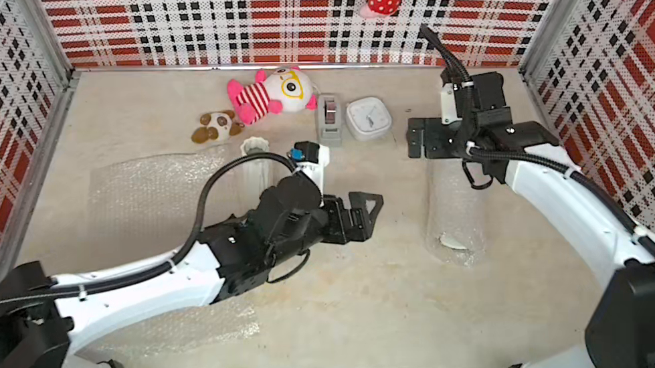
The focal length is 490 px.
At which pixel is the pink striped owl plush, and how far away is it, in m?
(287, 89), 1.090 m
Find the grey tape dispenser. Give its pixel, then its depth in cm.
(332, 106), 109.0 cm
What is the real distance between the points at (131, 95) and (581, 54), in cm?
104.9
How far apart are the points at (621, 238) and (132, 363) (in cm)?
72.3
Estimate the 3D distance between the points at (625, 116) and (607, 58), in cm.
12.7
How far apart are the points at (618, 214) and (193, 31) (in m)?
0.958
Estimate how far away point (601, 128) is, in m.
1.008
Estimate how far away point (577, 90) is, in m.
1.087
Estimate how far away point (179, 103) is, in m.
1.198
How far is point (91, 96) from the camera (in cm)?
121.5
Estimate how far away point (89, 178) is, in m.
1.036
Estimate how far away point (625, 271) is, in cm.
44.7
